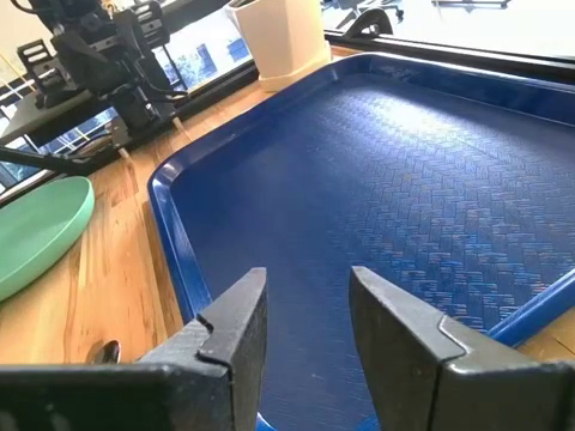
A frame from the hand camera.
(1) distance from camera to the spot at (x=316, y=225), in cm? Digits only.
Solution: 34.4
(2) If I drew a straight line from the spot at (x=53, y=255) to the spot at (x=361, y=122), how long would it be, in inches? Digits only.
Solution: 15.8
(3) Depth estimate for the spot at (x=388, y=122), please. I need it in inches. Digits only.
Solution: 16.9
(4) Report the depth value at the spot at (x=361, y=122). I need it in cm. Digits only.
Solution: 45.2
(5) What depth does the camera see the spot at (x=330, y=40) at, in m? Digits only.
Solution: 0.705
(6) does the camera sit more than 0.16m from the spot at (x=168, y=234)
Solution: Yes.
